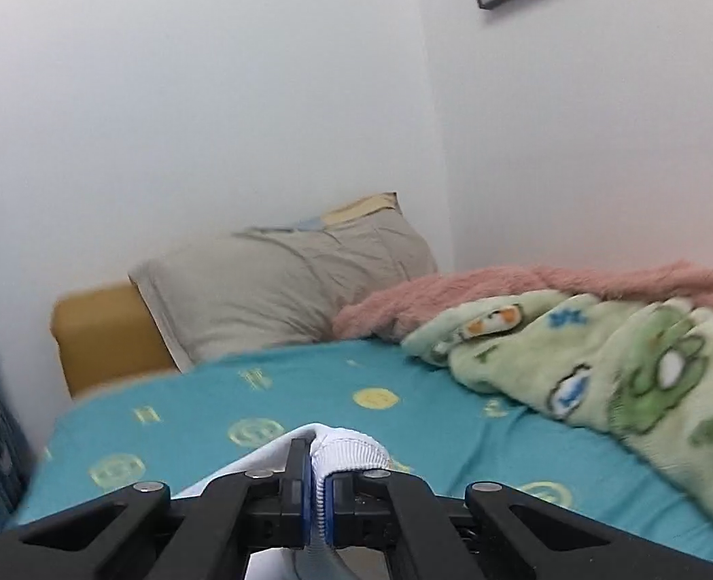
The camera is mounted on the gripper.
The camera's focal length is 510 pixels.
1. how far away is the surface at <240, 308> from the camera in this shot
Approximately 1020 mm.
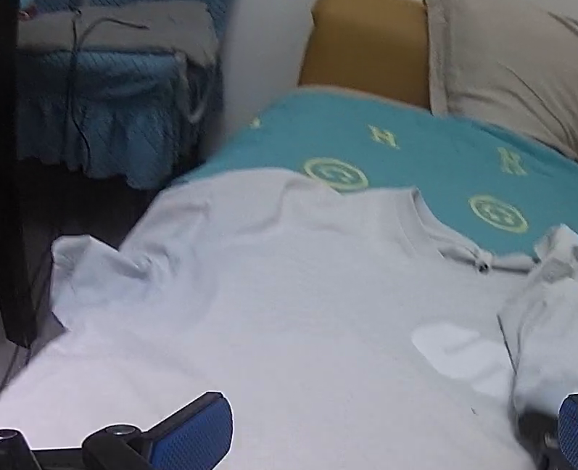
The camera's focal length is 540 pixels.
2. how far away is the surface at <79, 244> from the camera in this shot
Approximately 418 mm.
